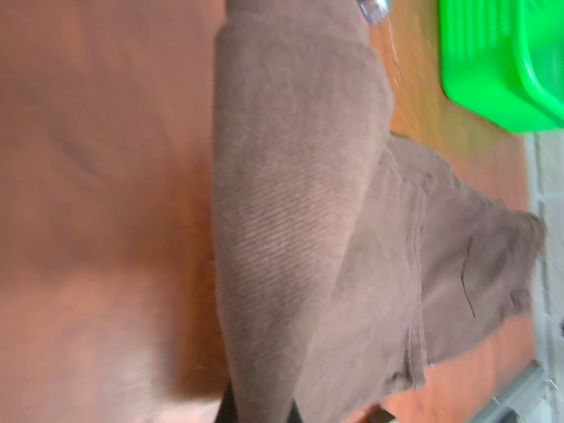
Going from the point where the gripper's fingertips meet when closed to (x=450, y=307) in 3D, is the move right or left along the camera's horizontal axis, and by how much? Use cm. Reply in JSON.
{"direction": "right", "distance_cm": 25.2}

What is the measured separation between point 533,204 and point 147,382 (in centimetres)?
88.6

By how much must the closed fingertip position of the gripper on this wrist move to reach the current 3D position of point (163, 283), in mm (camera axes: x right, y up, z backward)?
(-74, 6, -67)

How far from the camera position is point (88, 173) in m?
0.138

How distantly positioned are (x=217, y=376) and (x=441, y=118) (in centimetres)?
45.0

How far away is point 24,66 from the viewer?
12.4 centimetres

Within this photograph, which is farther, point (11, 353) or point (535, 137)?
point (535, 137)

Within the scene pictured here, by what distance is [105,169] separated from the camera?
0.472ft

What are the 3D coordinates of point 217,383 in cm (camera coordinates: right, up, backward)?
(-5.1, -12.6, -17.7)

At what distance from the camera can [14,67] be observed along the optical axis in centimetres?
12.2

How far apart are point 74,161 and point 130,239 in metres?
0.056

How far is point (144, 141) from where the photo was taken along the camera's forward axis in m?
0.158

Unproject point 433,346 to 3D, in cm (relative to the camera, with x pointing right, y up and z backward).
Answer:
(20.2, -17.1, -33.7)

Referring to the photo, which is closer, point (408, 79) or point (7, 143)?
point (7, 143)

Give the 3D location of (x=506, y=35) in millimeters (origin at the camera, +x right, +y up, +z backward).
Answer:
(269, 200, -326)

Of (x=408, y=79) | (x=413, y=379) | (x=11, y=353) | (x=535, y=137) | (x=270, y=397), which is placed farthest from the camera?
(x=535, y=137)

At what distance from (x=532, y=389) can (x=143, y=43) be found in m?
0.893

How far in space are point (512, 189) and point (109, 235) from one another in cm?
73.3

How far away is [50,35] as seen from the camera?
0.432ft

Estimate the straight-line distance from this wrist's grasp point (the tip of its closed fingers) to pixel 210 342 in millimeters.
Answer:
103

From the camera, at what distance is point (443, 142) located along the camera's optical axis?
1.316 ft

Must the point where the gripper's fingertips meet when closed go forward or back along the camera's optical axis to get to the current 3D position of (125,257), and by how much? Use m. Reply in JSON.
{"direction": "forward", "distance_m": 0.055}

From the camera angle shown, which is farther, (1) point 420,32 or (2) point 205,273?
(1) point 420,32

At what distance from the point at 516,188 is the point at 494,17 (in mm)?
384

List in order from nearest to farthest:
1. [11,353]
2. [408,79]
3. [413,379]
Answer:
[11,353] < [413,379] < [408,79]

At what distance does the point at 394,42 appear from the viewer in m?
0.338

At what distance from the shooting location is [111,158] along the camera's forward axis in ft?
0.479
